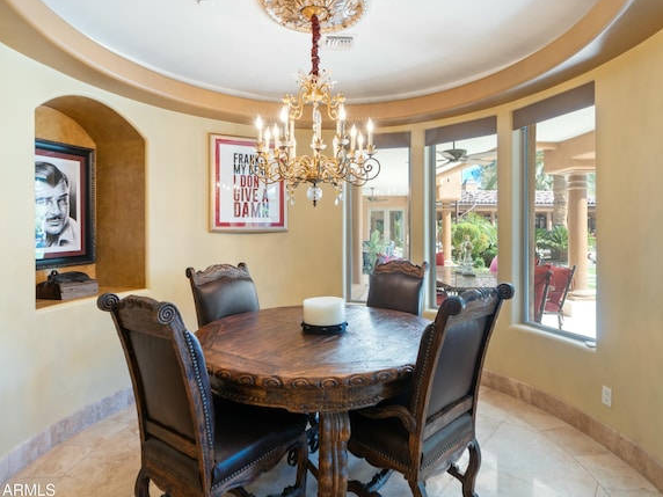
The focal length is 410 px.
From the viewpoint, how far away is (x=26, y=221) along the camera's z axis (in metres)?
2.42

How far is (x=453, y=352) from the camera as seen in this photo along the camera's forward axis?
166 cm

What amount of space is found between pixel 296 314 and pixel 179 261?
1.36 metres

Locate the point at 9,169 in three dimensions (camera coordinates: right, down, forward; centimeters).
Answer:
(-180, -44, 228)

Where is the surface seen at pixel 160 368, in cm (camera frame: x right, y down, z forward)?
(-63, 45, 153)

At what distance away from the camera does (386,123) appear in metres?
3.91

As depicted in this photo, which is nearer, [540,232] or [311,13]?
[311,13]

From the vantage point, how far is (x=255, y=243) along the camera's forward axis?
3971 millimetres

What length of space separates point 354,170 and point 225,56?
133 centimetres

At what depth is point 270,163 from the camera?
7.38ft

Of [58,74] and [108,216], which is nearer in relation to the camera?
[58,74]

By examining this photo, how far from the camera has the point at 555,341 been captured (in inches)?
117

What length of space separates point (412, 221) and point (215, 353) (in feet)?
8.57

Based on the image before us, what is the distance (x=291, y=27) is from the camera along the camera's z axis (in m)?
2.32

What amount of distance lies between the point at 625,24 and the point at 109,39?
114 inches

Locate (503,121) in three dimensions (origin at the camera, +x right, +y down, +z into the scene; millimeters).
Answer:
(1419, -1053, 3341)

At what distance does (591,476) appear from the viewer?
2.26 meters

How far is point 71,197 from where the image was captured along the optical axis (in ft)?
10.3

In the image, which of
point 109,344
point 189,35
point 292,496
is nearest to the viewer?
point 292,496

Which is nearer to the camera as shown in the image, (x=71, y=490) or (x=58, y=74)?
(x=71, y=490)

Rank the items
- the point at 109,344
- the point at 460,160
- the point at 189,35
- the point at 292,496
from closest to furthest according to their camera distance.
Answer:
the point at 292,496 < the point at 189,35 < the point at 109,344 < the point at 460,160

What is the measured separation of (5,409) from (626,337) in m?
3.55

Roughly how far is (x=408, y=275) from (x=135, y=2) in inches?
91.9
